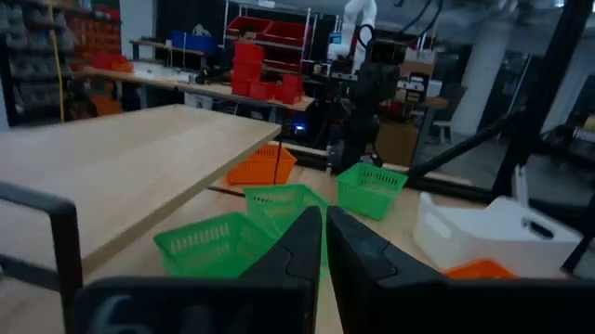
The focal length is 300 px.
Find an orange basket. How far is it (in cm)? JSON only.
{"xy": [253, 172], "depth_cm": 62.1}
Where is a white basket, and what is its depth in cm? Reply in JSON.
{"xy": [461, 236], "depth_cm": 39.8}
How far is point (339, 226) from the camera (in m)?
0.088
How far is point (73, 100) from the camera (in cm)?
338.9
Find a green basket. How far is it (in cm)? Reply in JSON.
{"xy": [211, 249], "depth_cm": 37.7}
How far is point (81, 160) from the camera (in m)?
0.252
